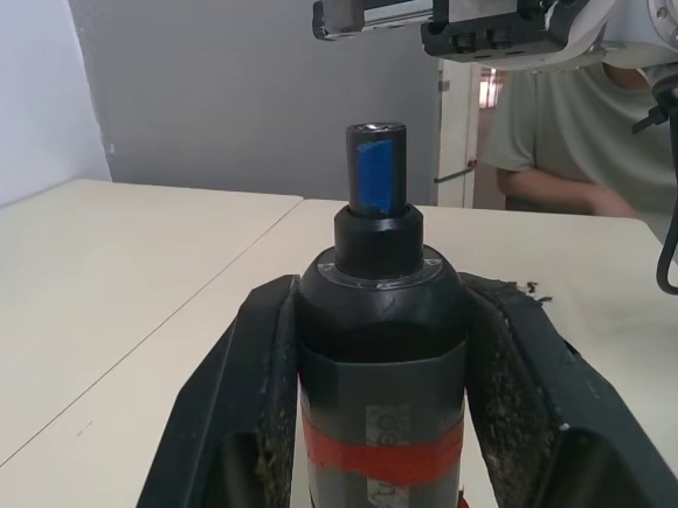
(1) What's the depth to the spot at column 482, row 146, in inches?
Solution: 37.7 inches
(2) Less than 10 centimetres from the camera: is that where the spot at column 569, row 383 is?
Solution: yes
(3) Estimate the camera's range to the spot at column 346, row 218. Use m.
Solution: 0.079 metres
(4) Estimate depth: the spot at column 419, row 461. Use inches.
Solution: 3.2 inches
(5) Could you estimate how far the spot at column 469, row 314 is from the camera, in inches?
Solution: 3.2 inches
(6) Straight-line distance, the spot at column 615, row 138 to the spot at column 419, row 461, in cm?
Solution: 88.3 centimetres
